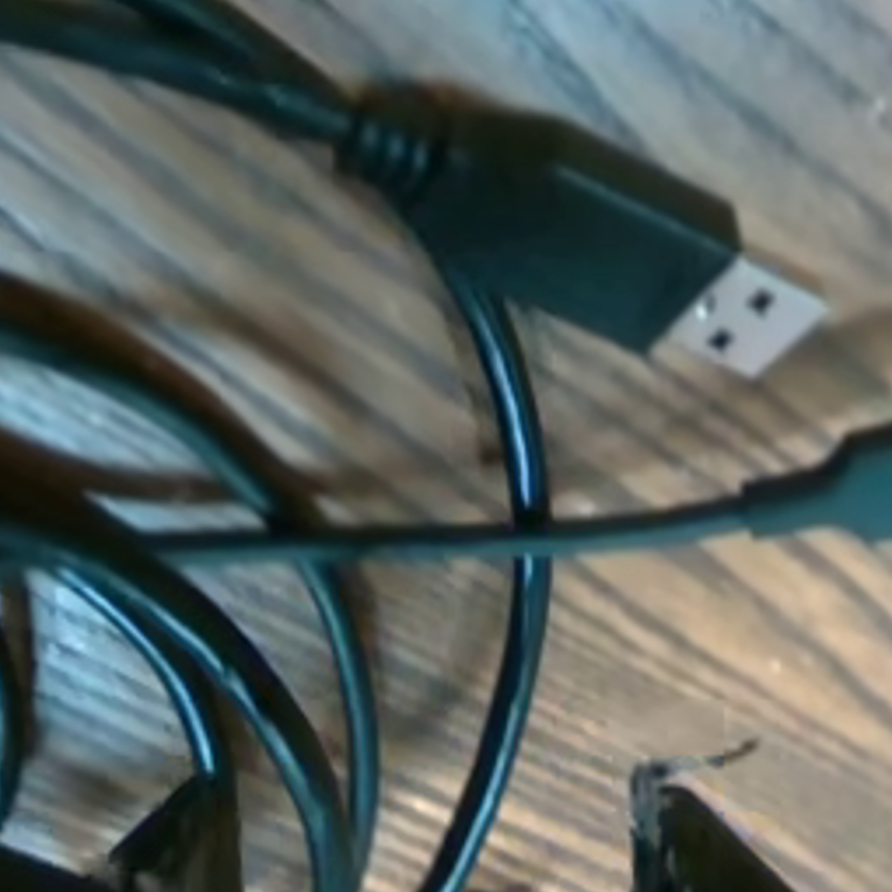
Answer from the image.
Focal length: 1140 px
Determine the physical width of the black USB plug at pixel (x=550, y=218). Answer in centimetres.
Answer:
Approx. 2 centimetres.
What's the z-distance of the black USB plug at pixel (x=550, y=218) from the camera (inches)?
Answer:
Approx. 5 inches.
